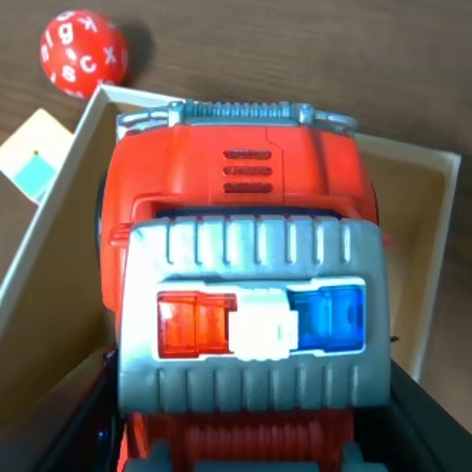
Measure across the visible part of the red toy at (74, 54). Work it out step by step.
Actual span: about 6.0 cm
Opposite edges: (43, 69), (120, 34)
Span in pixels = sqrt((120 - 43)^2 + (69 - 34)^2) = 85 px
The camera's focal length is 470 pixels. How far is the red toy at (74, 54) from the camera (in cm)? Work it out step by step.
Depth = focal length * actual span / span in pixels = 470 * 6.0 / 85 = 33.2 cm
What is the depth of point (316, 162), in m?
0.08
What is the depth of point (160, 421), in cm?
7.4
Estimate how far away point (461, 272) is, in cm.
27.9
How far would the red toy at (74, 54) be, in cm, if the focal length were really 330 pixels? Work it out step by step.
Depth = focal length * actual span / span in pixels = 330 * 6.0 / 85 = 23.3 cm
